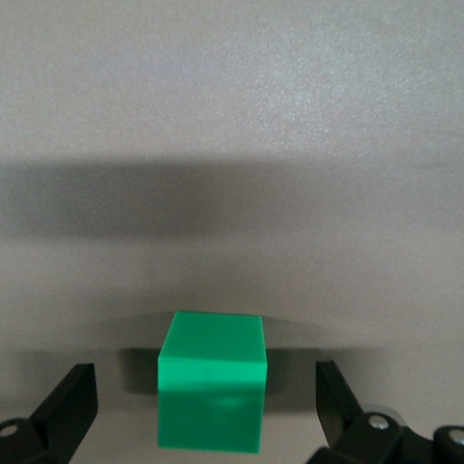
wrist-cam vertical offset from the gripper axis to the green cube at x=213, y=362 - 23 millimeters up
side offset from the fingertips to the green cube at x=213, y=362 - 5 millimeters right
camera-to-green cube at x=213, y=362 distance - 120 millimeters
